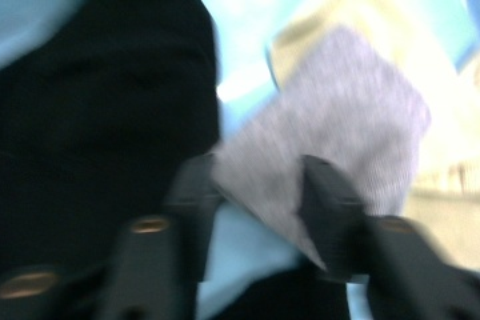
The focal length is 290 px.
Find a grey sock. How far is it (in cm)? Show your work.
Position in the image: (339, 134)
Edge pixels: (267, 223), (405, 77)
Apparent size = √((405 − 267)² + (223 − 77)²) = 201 px
Actual size ≈ 6.7 cm
Depth = focal length × actual size / apparent size = 290 × 6.7 / 201 = 9.7 cm
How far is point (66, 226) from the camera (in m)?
0.108
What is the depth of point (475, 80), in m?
0.149
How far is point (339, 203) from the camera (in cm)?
7.2
